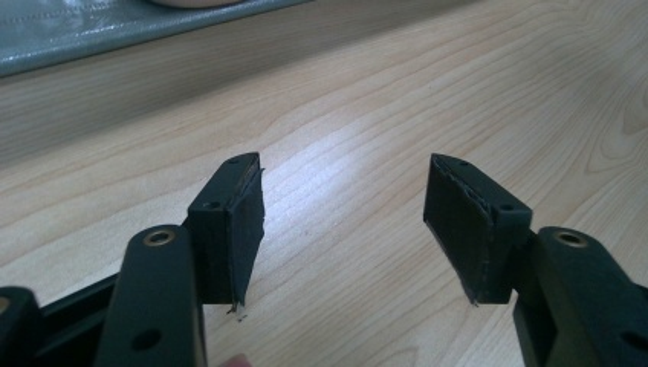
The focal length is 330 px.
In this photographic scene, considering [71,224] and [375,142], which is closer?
[71,224]

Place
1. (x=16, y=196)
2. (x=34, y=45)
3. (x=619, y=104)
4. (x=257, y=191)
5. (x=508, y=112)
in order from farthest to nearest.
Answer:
(x=619, y=104) → (x=508, y=112) → (x=34, y=45) → (x=16, y=196) → (x=257, y=191)

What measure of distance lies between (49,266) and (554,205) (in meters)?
0.25

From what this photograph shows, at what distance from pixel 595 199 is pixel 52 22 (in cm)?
32.5

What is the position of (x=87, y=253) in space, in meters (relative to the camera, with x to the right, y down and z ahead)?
(-0.090, 0.026, 0.125)

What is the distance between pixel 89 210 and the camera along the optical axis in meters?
0.13

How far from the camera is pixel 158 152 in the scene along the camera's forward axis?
0.492ft

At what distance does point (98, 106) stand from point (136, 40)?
0.141 ft

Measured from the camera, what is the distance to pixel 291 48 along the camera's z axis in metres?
0.20

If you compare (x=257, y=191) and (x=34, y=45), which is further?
(x=34, y=45)

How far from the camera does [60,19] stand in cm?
16.2

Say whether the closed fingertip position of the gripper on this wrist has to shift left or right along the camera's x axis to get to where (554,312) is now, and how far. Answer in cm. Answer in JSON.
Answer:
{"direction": "right", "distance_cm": 3.8}

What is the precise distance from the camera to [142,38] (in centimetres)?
17.1

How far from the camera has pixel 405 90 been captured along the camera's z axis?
21.0 centimetres

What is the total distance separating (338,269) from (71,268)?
104 mm

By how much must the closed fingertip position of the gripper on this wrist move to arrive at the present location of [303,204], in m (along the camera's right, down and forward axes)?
(-0.015, 0.014, 0.050)

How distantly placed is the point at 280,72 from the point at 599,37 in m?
0.32

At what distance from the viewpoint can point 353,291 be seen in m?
0.15

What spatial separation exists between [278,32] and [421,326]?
180mm

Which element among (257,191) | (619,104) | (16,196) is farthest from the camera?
(619,104)

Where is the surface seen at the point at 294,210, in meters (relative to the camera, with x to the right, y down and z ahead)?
(-0.014, 0.012, 0.155)

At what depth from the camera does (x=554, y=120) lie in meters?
0.24

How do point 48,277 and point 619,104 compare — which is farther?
point 619,104

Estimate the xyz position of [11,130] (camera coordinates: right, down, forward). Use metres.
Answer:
(-0.130, -0.022, 0.137)

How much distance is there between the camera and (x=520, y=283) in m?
0.08

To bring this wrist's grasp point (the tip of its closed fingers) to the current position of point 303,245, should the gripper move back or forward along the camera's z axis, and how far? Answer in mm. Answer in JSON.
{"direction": "forward", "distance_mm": 41}

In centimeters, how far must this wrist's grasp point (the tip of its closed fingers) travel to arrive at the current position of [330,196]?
5.7
